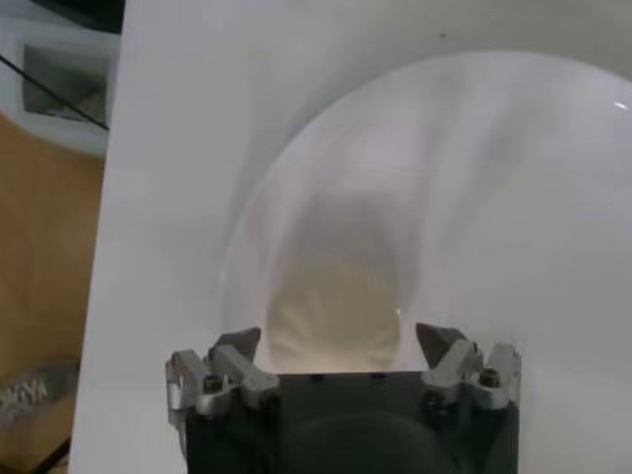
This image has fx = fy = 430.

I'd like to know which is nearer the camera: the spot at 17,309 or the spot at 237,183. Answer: the spot at 237,183
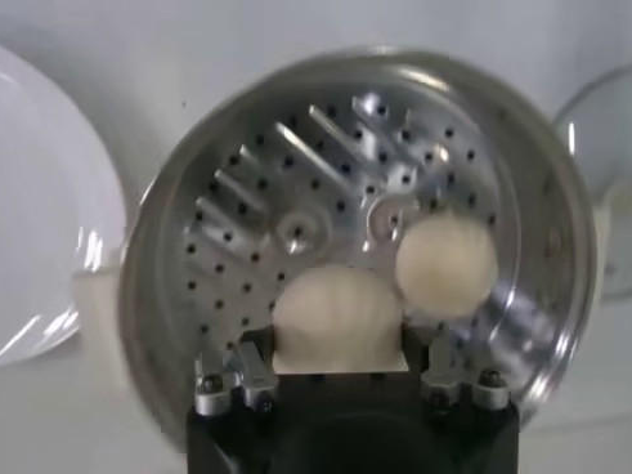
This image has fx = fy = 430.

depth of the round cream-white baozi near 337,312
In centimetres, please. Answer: roughly 22.5 centimetres
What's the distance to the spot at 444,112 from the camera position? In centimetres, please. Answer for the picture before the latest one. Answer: roughly 24.3 centimetres
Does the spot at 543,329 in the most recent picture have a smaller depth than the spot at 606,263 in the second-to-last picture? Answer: no
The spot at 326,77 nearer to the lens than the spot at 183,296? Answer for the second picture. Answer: yes
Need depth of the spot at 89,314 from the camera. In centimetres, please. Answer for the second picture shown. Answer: roughly 25.8 centimetres
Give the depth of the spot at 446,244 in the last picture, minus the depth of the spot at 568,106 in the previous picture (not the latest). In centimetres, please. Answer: 6.0 centimetres
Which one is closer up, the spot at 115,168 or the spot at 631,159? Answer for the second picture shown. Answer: the spot at 115,168
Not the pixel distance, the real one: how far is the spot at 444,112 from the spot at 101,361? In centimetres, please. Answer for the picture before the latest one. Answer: roughly 26.9 centimetres
